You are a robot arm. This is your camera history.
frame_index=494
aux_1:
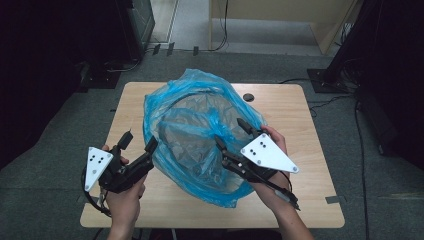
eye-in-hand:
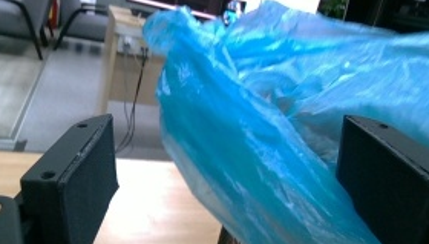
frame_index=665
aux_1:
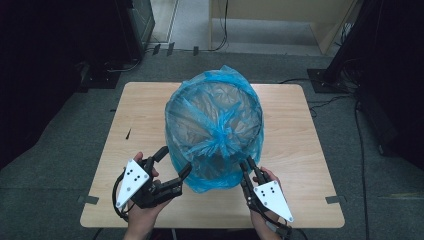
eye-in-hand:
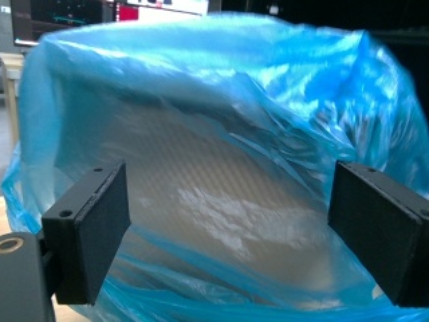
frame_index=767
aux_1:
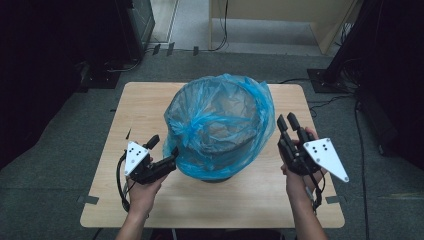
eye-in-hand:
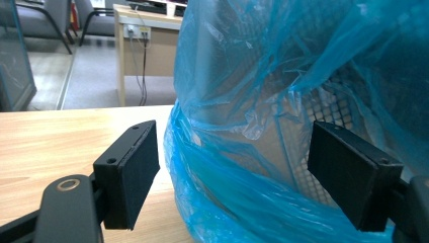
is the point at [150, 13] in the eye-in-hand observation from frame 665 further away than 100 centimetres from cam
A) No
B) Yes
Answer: B) Yes
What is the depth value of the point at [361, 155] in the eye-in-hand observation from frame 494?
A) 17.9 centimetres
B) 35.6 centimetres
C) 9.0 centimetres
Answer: C) 9.0 centimetres
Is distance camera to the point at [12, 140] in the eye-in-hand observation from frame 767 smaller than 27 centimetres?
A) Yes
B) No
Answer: B) No
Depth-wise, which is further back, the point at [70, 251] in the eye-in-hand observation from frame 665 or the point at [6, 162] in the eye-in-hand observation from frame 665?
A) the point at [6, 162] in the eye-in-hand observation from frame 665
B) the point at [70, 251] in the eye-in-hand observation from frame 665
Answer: A) the point at [6, 162] in the eye-in-hand observation from frame 665
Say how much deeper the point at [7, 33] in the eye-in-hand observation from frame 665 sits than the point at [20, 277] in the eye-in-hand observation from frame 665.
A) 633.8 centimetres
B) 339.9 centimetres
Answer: B) 339.9 centimetres
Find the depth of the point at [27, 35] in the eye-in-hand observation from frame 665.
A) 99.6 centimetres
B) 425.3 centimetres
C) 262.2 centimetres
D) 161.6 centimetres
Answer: D) 161.6 centimetres
